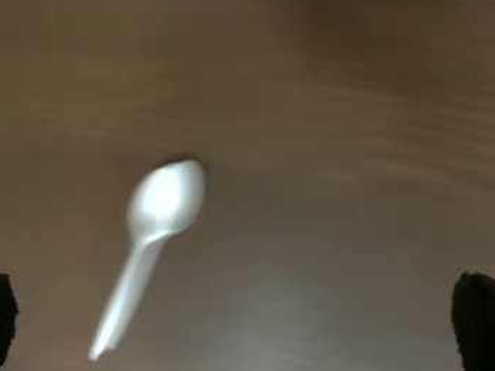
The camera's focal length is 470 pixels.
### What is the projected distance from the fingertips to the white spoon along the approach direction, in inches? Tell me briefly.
9.5 inches or so.

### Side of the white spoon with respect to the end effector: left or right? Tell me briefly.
Confirmed: left.

